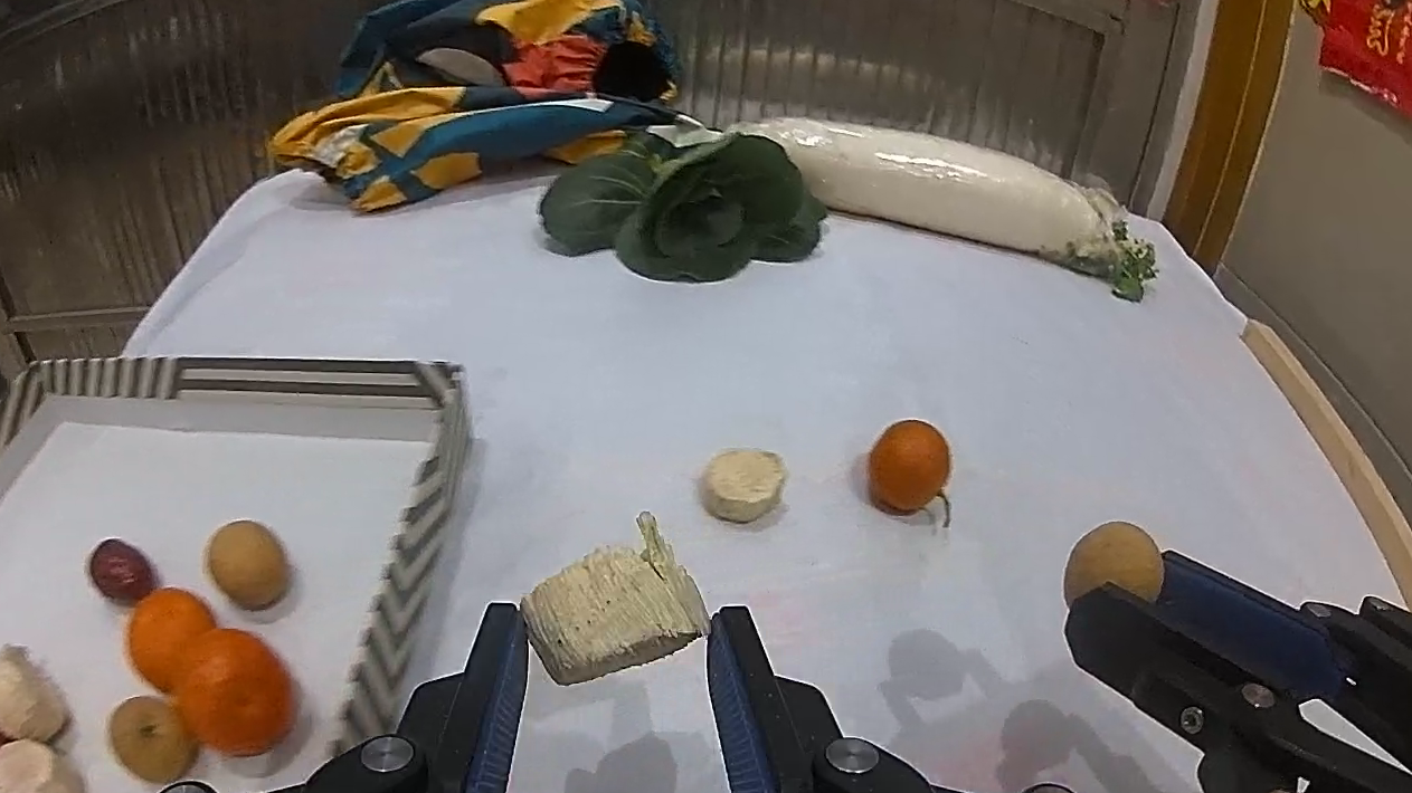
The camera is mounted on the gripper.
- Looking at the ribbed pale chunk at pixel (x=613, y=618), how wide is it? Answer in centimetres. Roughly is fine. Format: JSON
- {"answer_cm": 3}
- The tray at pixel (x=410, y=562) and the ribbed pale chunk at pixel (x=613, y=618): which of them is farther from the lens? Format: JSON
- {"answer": "tray"}
